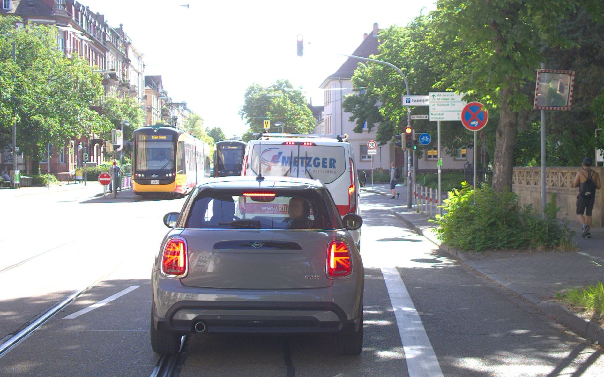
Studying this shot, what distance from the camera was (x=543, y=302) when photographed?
508 inches

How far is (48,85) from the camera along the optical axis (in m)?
78.4

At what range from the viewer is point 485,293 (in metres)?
14.1

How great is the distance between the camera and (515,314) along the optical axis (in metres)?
12.0

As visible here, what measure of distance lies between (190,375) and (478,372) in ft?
7.22

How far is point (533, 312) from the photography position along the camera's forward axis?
40.3 feet

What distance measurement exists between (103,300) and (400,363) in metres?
4.91

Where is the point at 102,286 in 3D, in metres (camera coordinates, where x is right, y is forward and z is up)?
(-2.55, 13.98, -1.24)

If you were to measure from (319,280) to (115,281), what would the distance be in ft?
22.1

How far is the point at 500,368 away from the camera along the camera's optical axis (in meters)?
8.66

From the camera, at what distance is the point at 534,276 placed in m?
16.2

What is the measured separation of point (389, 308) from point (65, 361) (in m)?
4.54

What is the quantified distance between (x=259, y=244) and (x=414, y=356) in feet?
5.57

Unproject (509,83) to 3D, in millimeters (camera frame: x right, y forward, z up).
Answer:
(3990, 21069, 2013)

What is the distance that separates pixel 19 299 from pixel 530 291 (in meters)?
6.42

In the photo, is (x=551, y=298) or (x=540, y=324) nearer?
(x=540, y=324)

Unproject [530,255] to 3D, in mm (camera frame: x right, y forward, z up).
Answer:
(4026, 19249, -1171)

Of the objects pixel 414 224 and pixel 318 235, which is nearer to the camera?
pixel 318 235

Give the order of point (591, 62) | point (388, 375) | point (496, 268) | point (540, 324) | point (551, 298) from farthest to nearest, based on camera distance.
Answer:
point (591, 62), point (496, 268), point (551, 298), point (540, 324), point (388, 375)

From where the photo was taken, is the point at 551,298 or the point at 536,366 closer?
the point at 536,366

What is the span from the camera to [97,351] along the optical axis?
904 cm

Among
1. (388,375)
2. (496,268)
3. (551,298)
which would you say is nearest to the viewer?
(388,375)

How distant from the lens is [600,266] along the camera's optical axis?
16844 millimetres
